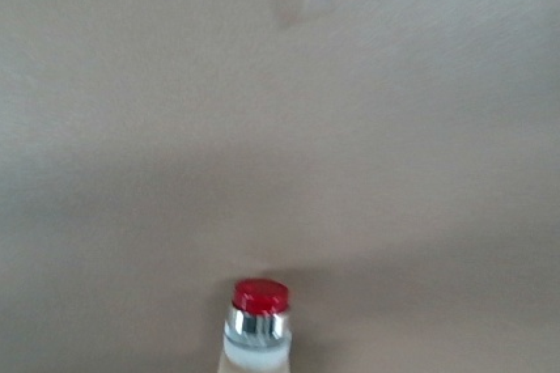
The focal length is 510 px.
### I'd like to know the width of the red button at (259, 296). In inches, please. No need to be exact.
1 in

